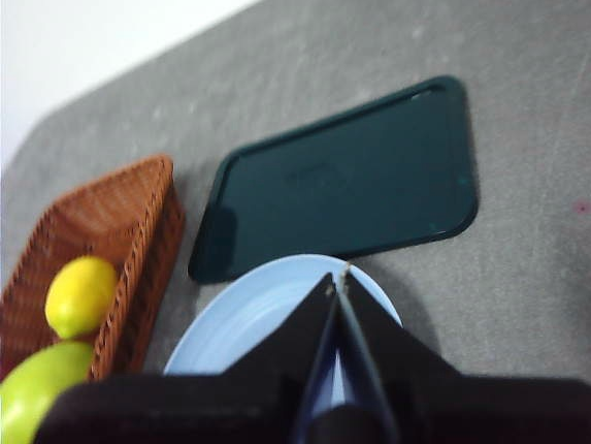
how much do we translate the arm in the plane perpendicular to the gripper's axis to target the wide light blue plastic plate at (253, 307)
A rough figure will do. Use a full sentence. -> Relative to where the gripper currently aims, the wide light blue plastic plate at (253, 307) lies 65 mm left and 134 mm down.
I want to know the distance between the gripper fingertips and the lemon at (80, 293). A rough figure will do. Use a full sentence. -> The straight-line distance between the gripper tips and the lemon at (80, 293) is 349 mm.
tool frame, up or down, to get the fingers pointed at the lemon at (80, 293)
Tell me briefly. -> Move down.
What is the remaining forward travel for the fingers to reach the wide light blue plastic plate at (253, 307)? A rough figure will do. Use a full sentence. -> The forward offset of the wide light blue plastic plate at (253, 307) from the gripper's fingertips along the approach axis is 192 mm.
